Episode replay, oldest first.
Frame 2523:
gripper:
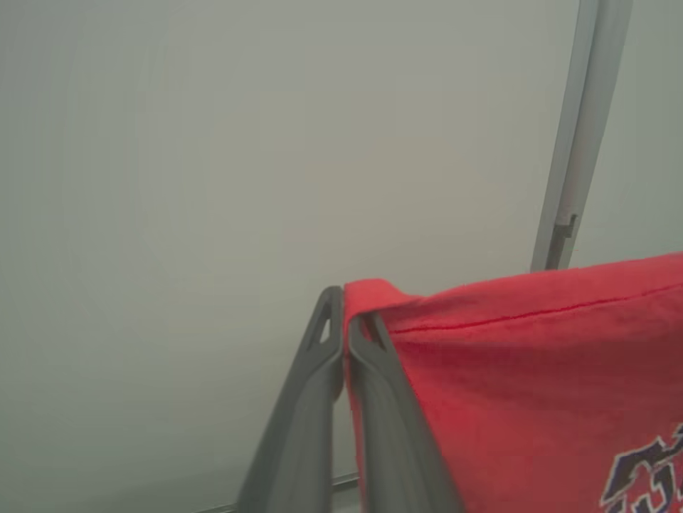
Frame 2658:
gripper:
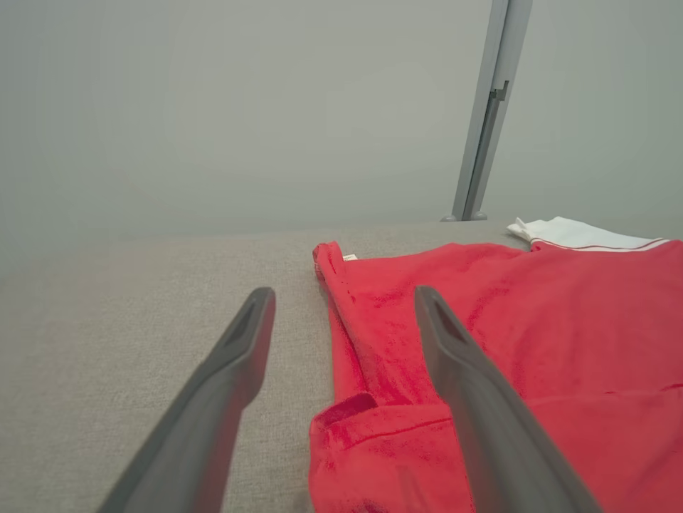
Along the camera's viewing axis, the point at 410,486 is 6.0 inches out.
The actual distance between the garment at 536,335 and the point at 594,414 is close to 2.6 inches.
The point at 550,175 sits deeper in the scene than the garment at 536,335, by 19.4 inches.
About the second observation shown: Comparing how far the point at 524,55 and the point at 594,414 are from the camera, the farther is the point at 524,55.
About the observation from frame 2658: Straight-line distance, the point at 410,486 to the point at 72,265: 15.7 inches.
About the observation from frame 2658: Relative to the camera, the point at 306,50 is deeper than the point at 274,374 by 12.3 inches.
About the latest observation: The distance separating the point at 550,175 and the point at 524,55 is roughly 10.4 inches.
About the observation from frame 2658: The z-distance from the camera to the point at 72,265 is 14.7 inches.
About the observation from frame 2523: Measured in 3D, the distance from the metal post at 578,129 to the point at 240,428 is 23.6 inches.
